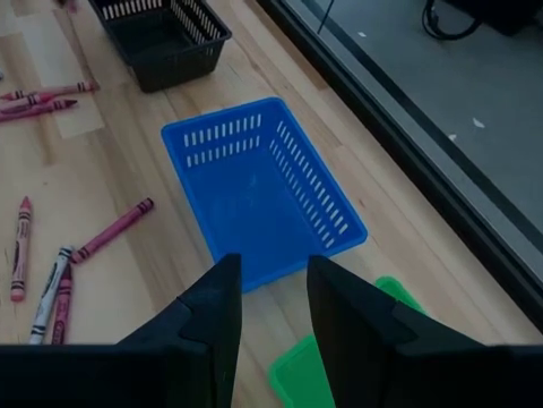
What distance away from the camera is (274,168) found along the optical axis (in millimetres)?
363

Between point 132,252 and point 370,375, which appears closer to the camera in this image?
point 370,375

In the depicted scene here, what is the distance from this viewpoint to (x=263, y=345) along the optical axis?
0.923 feet

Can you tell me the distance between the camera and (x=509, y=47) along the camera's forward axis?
6.597 feet

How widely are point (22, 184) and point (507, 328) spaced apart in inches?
17.30

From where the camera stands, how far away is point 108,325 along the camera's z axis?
26.7 centimetres

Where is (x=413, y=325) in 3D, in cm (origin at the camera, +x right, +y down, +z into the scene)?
(2.5, 2.1, 6.7)

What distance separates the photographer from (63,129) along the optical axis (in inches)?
13.72

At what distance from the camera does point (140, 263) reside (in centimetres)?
29.6

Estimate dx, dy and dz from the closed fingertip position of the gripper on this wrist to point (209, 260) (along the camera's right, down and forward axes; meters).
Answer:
(-0.054, 0.028, 0.198)

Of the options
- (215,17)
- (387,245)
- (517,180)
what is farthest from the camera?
(517,180)

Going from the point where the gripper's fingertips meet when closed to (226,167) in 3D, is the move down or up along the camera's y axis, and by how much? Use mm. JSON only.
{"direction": "up", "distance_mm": 55}

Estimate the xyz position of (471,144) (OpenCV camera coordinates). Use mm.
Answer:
(838, -250, 1617)

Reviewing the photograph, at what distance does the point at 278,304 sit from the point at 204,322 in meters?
0.242

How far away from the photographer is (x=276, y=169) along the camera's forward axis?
0.362 metres

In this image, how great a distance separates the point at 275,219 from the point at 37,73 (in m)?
0.303

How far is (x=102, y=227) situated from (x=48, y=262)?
0.164 ft

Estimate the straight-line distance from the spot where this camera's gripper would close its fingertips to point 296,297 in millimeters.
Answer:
204

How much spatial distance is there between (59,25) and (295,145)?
333 millimetres

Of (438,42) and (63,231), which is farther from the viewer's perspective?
(438,42)

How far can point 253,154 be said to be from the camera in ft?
1.205

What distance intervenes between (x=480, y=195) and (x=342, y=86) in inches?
50.68

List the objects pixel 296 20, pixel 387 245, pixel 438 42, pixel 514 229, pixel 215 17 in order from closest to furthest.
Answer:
pixel 387 245 → pixel 215 17 → pixel 296 20 → pixel 514 229 → pixel 438 42

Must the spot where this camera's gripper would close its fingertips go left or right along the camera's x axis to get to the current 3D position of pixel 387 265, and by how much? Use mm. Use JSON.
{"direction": "right", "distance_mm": 100}

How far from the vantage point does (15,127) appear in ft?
1.117

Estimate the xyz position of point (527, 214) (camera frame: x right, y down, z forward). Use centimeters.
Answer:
(97.8, 4.1, 148.1)
